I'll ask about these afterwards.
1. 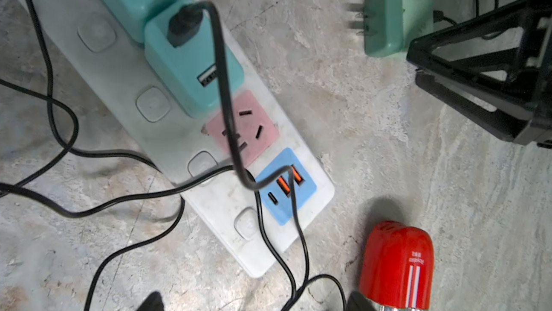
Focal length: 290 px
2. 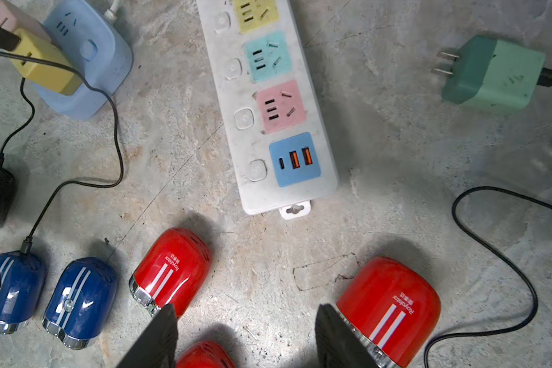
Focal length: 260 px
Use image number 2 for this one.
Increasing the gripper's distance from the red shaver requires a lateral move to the right.
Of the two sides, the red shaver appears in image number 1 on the right.
